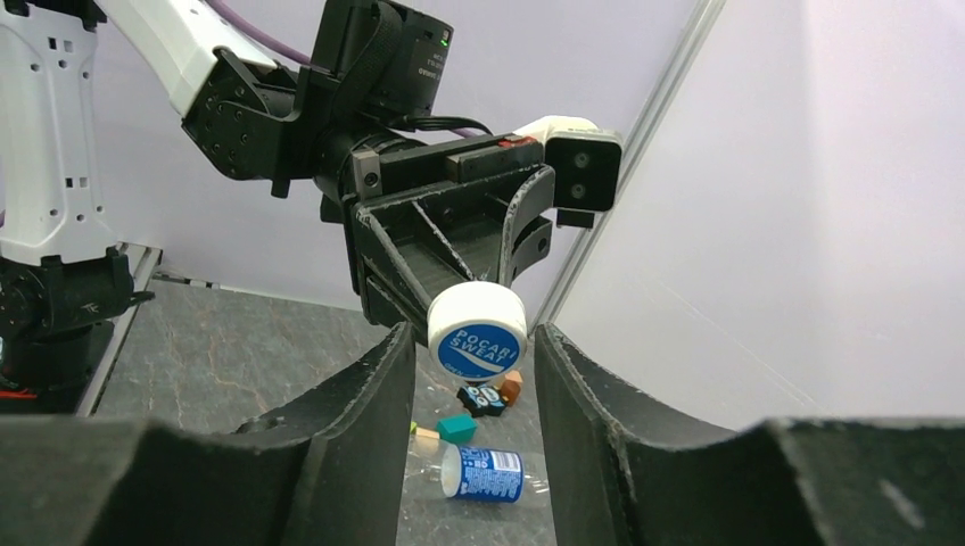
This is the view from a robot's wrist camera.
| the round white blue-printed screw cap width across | 0.028 m |
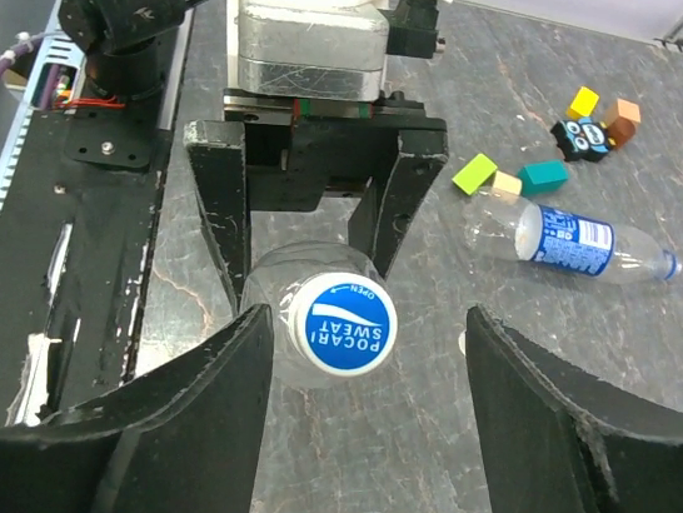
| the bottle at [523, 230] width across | 0.054 m |
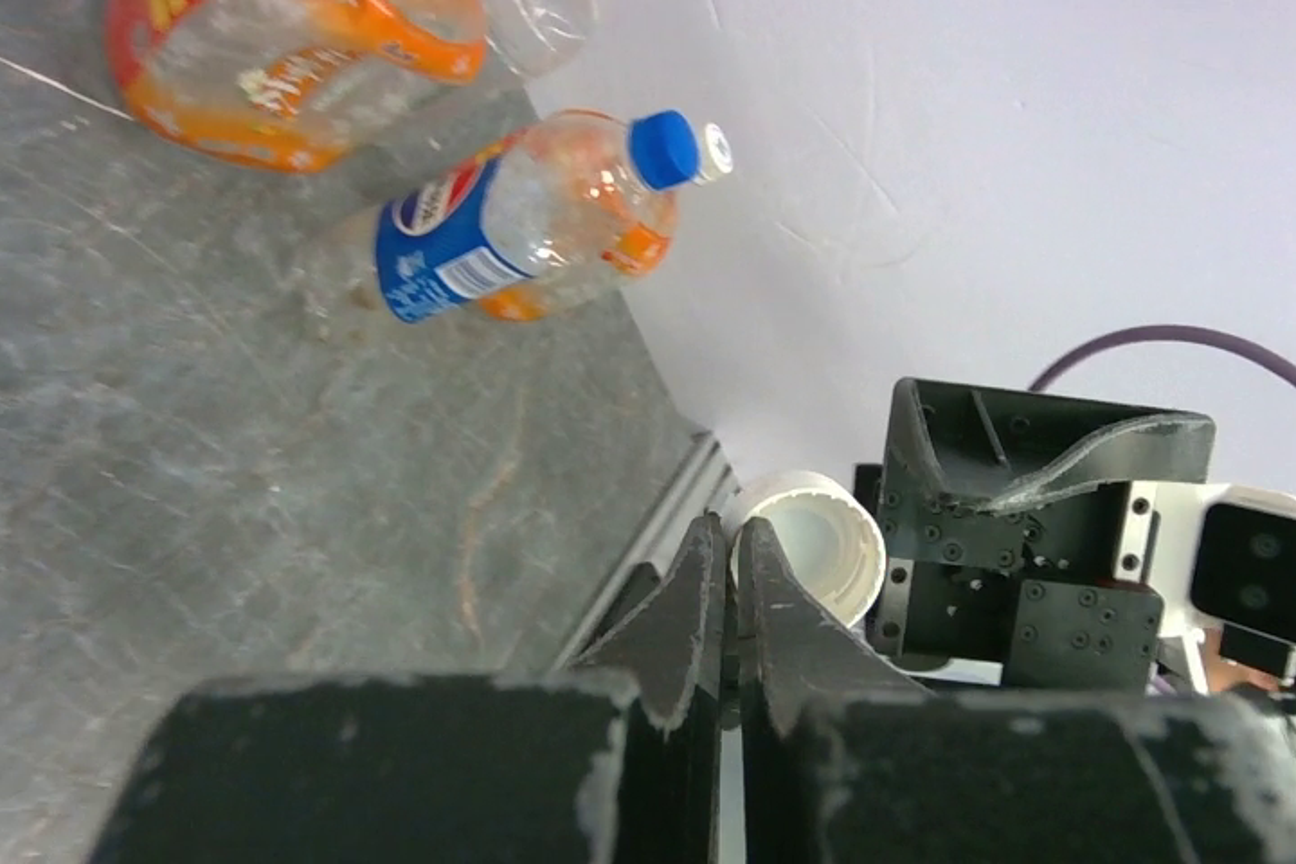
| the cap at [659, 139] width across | 0.029 m |
